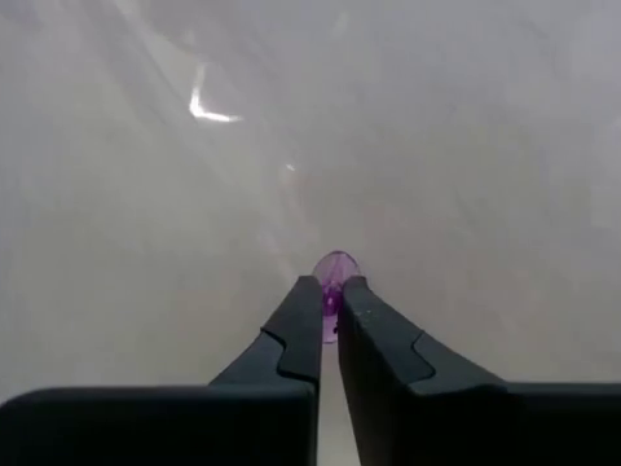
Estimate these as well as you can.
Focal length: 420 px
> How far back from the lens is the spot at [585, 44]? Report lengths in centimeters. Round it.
Relative to the camera, the spot at [585, 44] sits at a depth of 12 centimeters.
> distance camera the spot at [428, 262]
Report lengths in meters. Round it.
The spot at [428, 262] lies at roughly 0.12 meters from the camera.
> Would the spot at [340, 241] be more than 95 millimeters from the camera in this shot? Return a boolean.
true
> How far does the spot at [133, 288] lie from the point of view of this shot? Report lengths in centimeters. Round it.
From where the picture was taken, the spot at [133, 288] is about 15 centimeters away.
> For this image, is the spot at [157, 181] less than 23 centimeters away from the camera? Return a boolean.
true
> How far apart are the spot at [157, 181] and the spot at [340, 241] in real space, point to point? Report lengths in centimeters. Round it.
Measured in 3D, the distance from the spot at [157, 181] to the spot at [340, 241] is 7 centimeters.
